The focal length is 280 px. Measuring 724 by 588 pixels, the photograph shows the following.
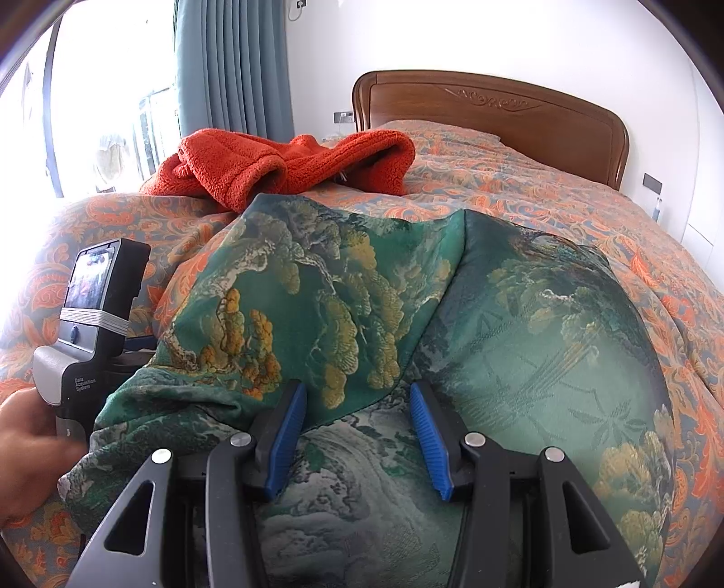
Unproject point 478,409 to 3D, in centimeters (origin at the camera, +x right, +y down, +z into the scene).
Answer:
(5.3, 4.3, 10.8)

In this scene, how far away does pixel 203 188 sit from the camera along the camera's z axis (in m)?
0.375

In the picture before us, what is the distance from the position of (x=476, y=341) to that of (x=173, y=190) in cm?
48.3

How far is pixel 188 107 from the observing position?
39.73 inches

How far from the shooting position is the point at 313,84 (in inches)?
60.46

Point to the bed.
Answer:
[588,195]

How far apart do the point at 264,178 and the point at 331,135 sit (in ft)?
5.790

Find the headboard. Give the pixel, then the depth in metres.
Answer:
[498, 113], 1.105 metres

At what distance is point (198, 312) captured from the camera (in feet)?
0.347

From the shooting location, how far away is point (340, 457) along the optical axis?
0.090 meters

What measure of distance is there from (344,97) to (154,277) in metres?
1.959

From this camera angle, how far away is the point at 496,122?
3.732 feet

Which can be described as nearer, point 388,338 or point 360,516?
point 360,516

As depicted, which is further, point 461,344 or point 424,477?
point 461,344

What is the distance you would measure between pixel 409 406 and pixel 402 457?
0.083 ft

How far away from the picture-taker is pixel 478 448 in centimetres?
6.8

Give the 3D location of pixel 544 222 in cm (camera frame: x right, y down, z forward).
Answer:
(27.5, -12.9, 32.7)

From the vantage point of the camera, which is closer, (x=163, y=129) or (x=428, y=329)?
(x=428, y=329)

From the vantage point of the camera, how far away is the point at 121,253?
0.110 metres
